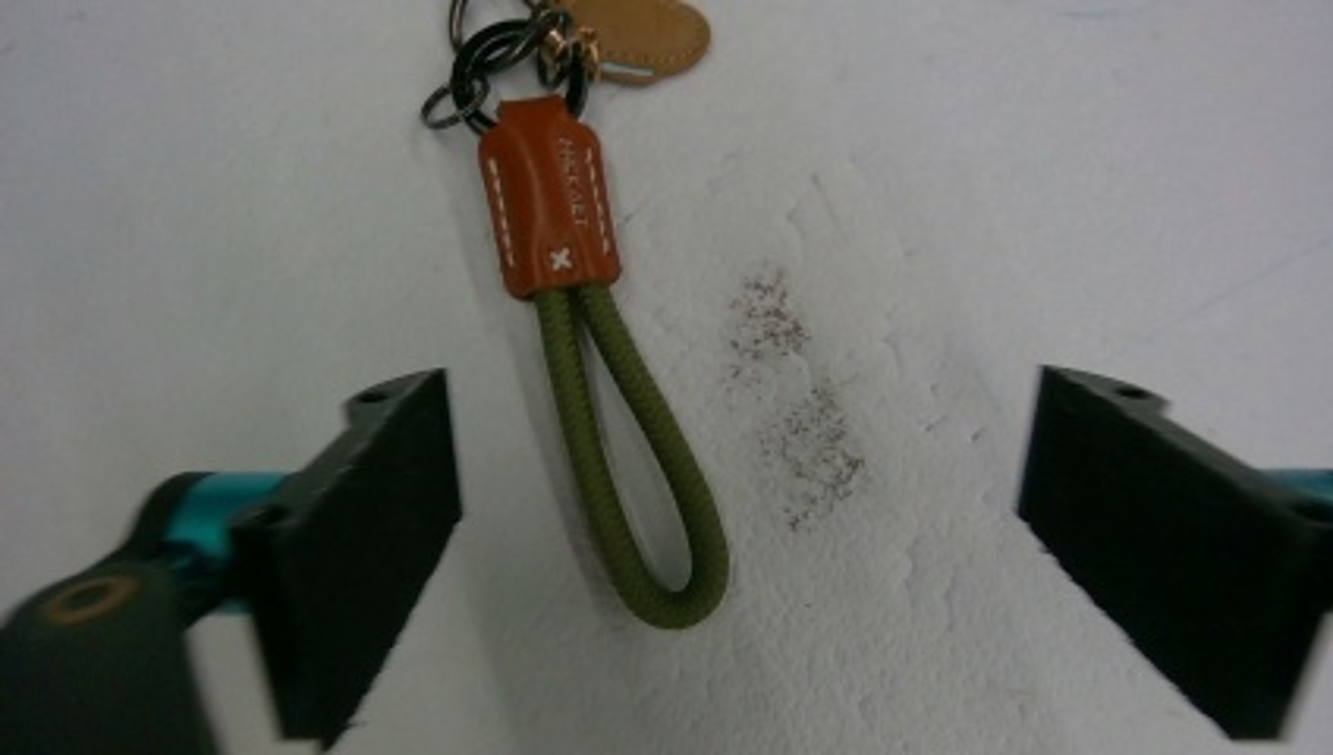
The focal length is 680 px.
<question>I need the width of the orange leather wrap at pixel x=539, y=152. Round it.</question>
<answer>Roughly 2 cm.</answer>
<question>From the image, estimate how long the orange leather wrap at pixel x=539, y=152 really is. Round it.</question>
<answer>Roughly 4 cm.</answer>
